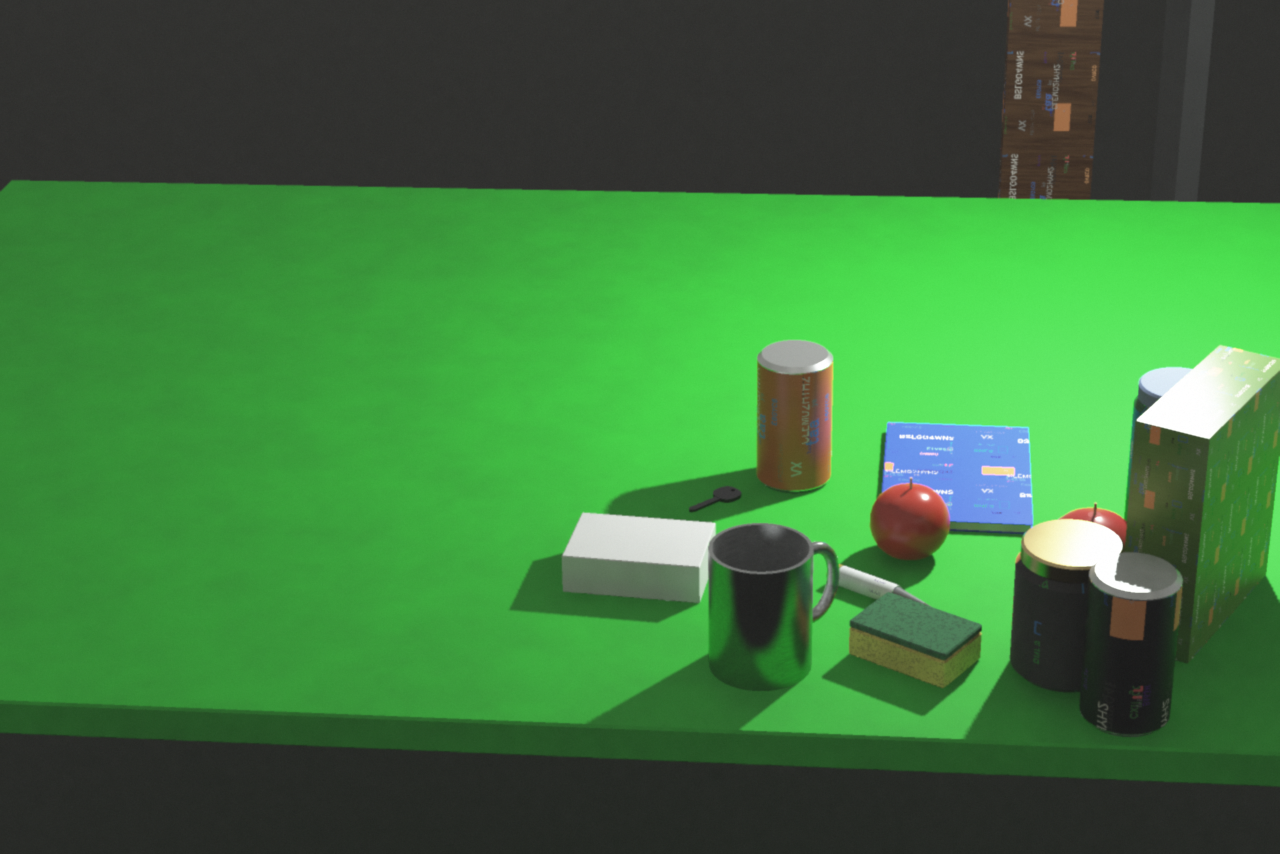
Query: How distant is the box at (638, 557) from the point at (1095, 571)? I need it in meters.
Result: 0.39
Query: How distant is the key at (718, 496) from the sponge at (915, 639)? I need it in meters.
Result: 0.33
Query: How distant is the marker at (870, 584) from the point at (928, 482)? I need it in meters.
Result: 0.20
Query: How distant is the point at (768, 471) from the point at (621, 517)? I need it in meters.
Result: 0.17
